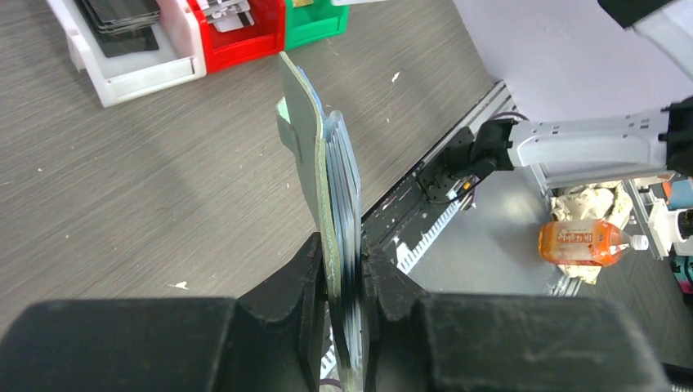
what depth is the spot at pixel (367, 140) at
Reply in plain English.
It's about 23.7 in away.
Let me check the distance from the spot at pixel (367, 140) to the spot at pixel (179, 361). Reply in plain English.
Around 23.0 in, point to point.
In this picture, how far from the camera is the spot at pixel (608, 139)? Reply in plain English.
18.6 in from the camera.
